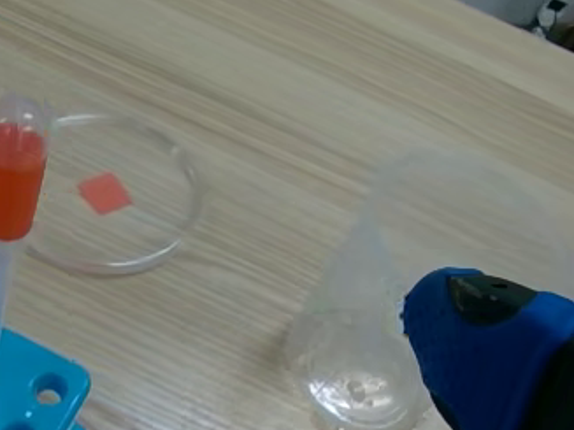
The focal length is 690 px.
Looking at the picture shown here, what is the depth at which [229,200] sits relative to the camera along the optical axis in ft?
1.106

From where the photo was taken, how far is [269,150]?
1.209ft

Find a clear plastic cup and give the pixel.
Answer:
[364,313]

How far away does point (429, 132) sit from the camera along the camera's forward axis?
421 mm

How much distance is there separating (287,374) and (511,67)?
0.301 metres

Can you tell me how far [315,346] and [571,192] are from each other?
22.9cm

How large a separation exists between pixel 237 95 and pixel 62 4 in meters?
0.115

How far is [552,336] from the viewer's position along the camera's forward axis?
89mm

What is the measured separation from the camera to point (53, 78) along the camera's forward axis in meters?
0.351

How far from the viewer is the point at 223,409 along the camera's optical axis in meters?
0.268

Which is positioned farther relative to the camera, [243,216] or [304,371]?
[243,216]

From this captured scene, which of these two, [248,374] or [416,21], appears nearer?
[248,374]

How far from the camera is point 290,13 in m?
0.452

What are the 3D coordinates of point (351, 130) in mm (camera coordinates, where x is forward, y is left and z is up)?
(400, -35, 47)

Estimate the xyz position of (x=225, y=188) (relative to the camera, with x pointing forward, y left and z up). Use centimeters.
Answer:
(34.1, 3.1, 1.3)

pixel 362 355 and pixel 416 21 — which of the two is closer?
pixel 362 355

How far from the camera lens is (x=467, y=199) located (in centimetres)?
26.6

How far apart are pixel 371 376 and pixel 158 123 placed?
179 millimetres
